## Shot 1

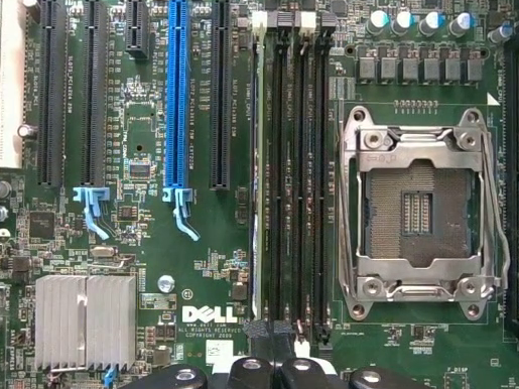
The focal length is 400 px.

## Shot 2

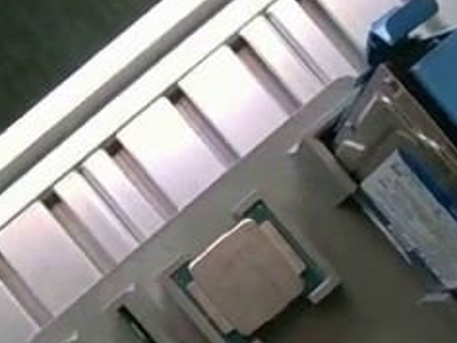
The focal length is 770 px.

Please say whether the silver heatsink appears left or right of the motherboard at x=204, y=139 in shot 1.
Left.
